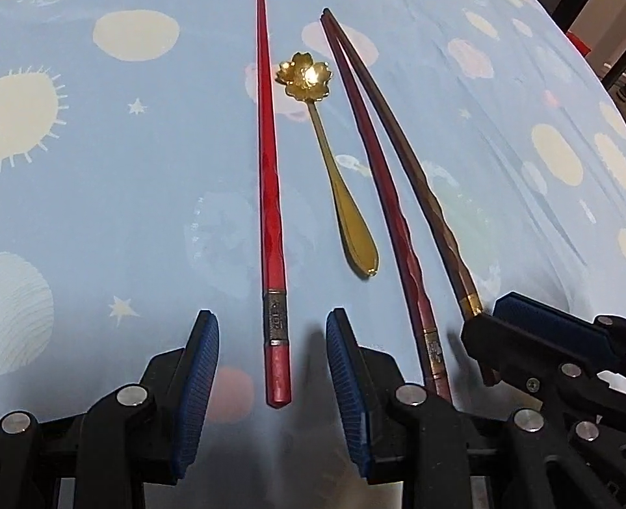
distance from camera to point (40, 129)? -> about 13.9 centimetres
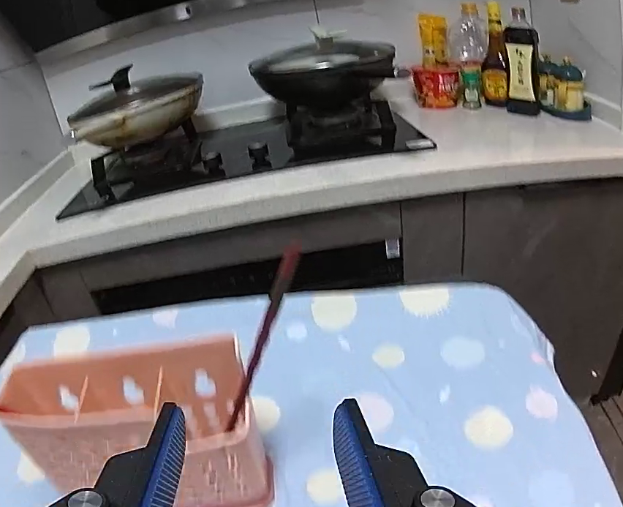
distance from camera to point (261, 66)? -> about 91.3 centimetres
